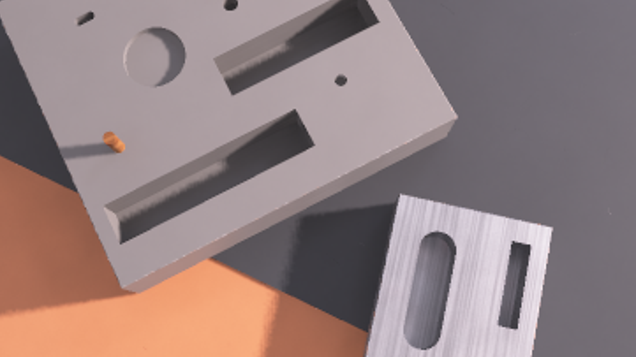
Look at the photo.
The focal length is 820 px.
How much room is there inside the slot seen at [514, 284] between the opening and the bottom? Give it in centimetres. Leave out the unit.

1.7

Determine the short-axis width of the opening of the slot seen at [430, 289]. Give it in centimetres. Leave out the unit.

1.8

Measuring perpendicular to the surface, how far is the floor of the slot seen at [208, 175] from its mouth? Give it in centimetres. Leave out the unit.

2.5

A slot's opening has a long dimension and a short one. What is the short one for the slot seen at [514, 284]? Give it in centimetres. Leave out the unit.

0.9

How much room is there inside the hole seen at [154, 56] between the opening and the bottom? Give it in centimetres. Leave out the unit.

0.5

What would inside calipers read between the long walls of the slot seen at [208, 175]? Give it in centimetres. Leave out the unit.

2.1

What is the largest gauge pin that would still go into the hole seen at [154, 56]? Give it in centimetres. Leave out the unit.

3.2

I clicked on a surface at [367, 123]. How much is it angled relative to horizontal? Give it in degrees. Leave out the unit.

0

